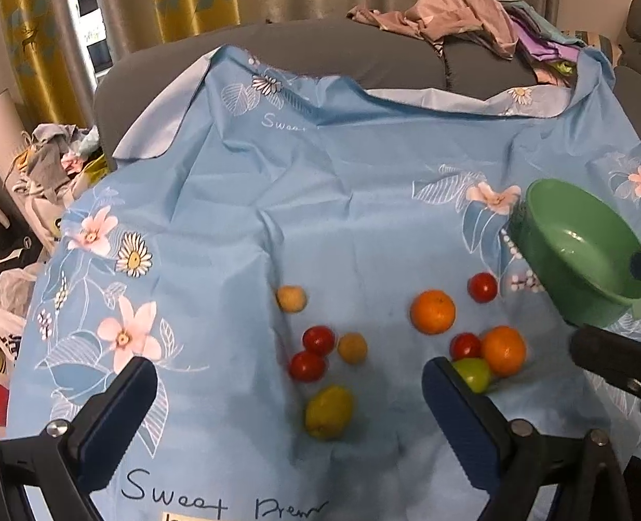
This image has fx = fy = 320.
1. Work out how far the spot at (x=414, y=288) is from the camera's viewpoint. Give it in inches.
Looks like 12.7 in.
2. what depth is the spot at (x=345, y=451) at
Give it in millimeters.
About 192 mm.
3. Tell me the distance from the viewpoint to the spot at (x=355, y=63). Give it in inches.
About 21.6 in from the camera.
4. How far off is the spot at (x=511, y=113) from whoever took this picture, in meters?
Its depth is about 0.575 m.
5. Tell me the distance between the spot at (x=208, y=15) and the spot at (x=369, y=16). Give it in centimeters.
Looks like 51.8 cm.
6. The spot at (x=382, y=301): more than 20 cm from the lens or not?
yep
